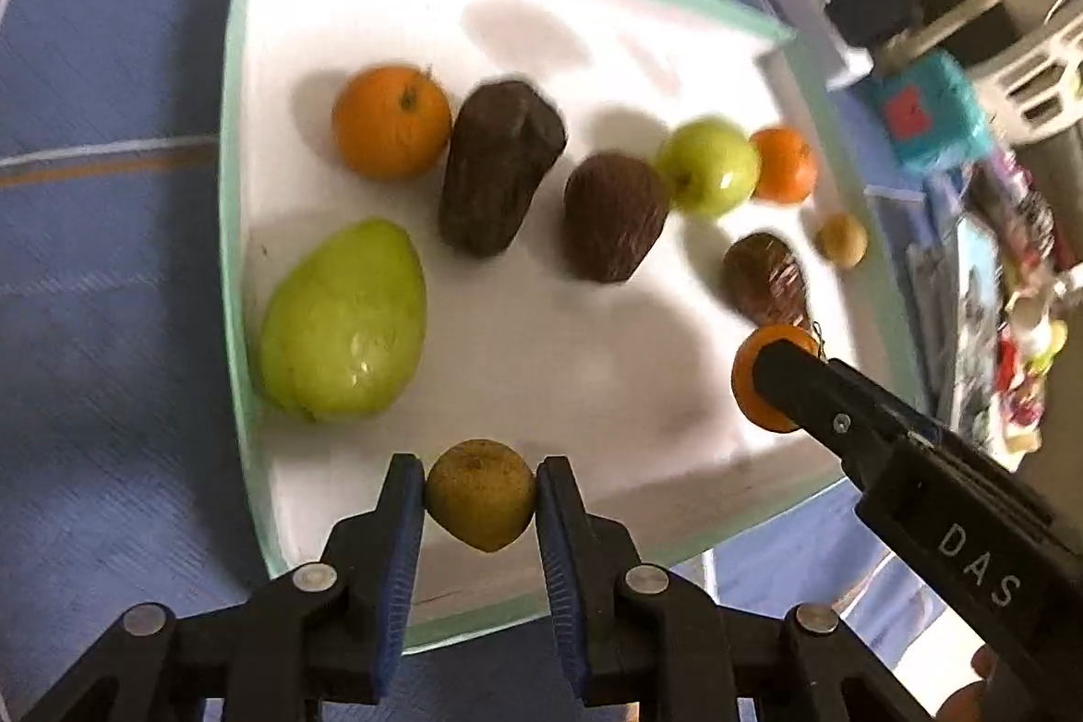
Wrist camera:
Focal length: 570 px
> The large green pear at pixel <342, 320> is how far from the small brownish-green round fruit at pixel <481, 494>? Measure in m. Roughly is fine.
0.05 meters
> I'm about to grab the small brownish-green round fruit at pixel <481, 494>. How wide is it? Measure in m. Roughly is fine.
0.02 meters
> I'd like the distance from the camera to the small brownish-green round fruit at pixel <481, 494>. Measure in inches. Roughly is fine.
4 inches
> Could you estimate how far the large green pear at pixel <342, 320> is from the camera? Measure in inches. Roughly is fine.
5 inches
